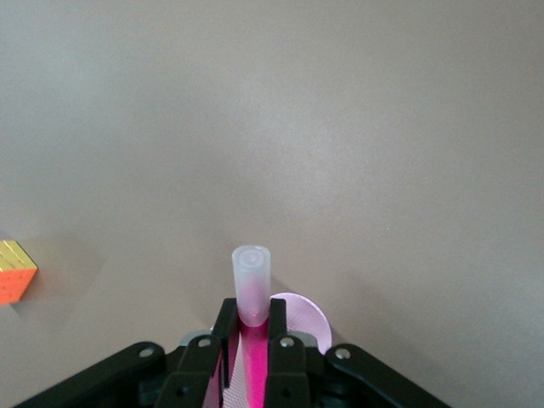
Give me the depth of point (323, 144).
31.3 cm, roughly.

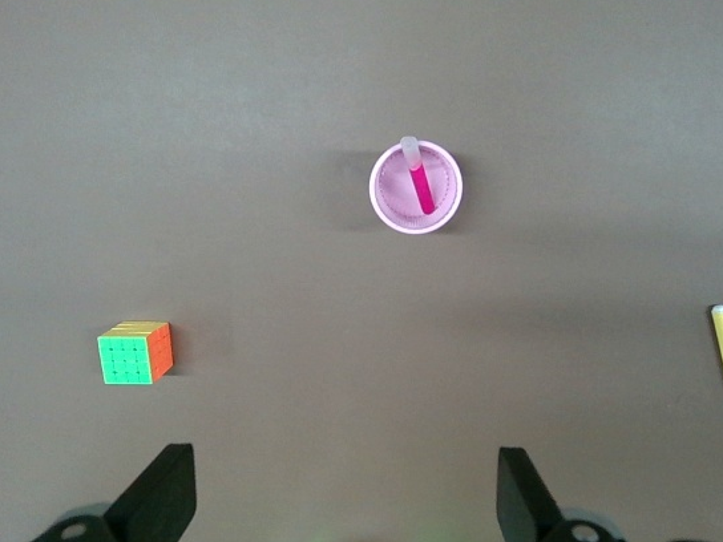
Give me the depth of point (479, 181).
58.4 cm, roughly.

